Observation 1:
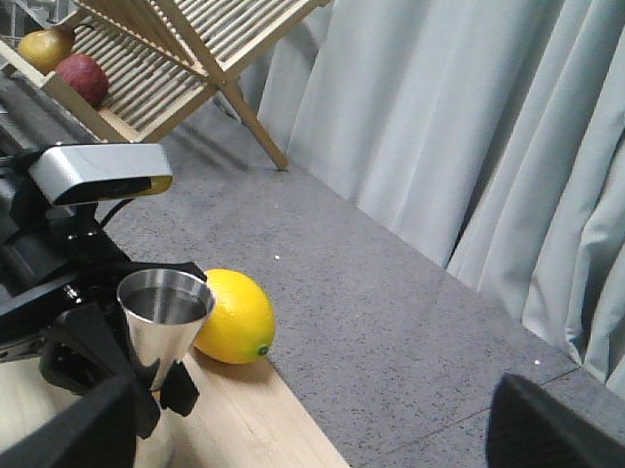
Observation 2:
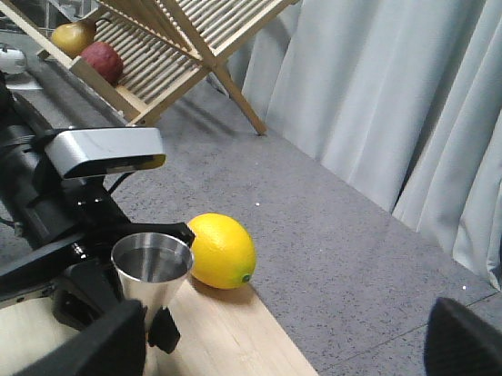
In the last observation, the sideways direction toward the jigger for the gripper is left.
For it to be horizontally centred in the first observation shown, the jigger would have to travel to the right.
